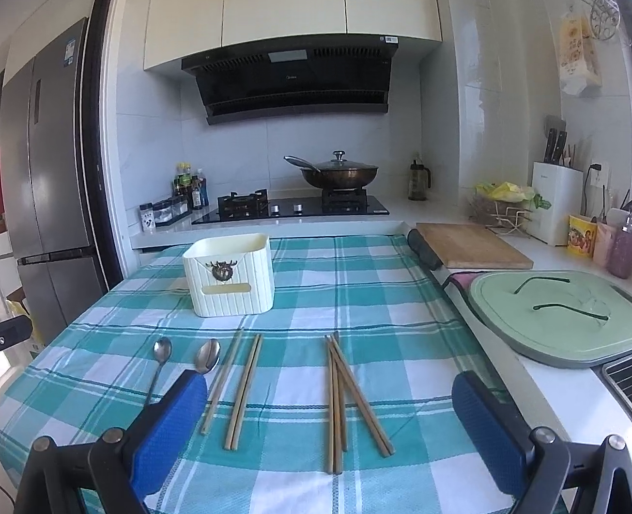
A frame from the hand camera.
the surface at (278, 120) depth estimate:
137.7 centimeters.
farthest of the surface at (500, 97) and the surface at (138, 442):
The surface at (500, 97).
the surface at (551, 100) camera distance:
66.7 centimeters.
closest to lens, the surface at (192, 158) or the surface at (374, 512):
The surface at (374, 512).
the surface at (492, 205) camera depth:
82.2 centimeters.
